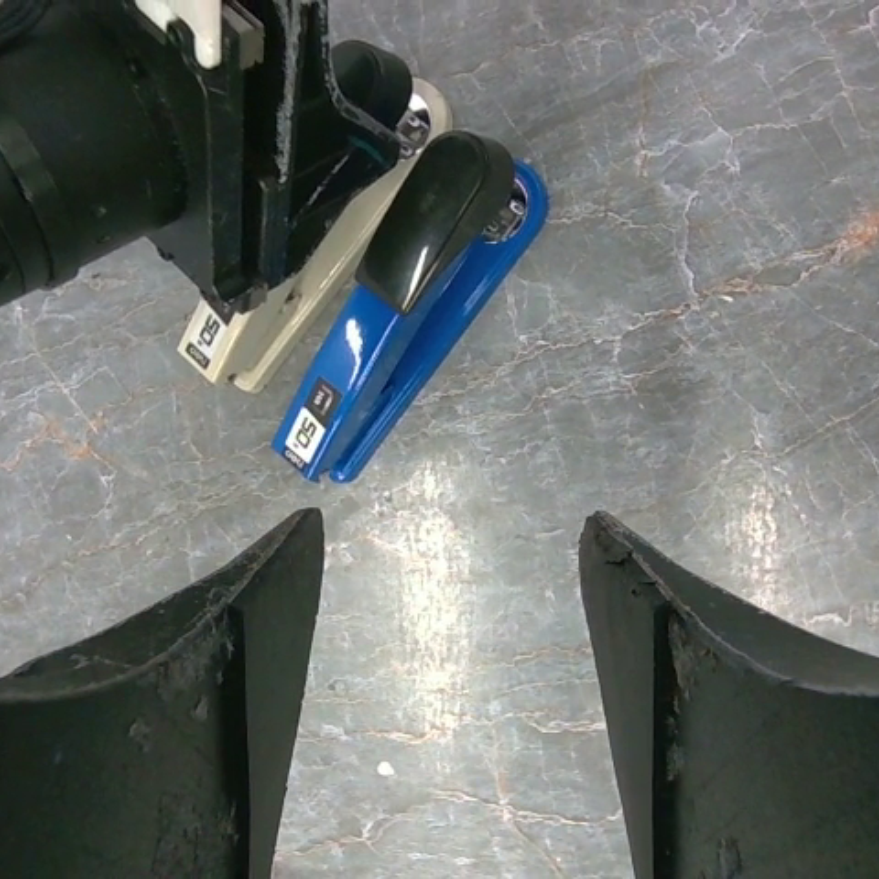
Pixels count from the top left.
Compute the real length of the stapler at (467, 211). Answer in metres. About 0.143 m.
